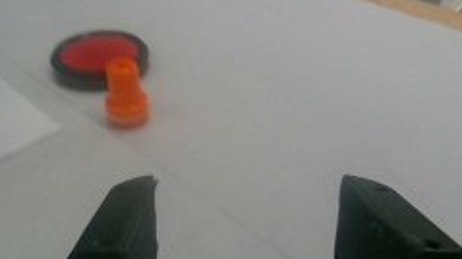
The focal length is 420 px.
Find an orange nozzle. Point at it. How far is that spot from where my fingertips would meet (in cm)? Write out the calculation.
Where the fingertips would meet: at (243, 209), depth ≈ 11.2 cm
Orange nozzle: at (126, 101), depth ≈ 24.9 cm
Ahead = object depth - fingertip depth = 24.9 - 11.2 = 13.7 cm
Right of the fingertips ≈ -5.8 cm
Down from the fingertips ≈ -5.6 cm
Distance = √(ahead² + right² + down²) = √(13.7² + (-5.8)² + (-5.6)²) = 15.9 cm
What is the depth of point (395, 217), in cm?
7.8
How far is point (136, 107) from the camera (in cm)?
25.1
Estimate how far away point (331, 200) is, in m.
0.215
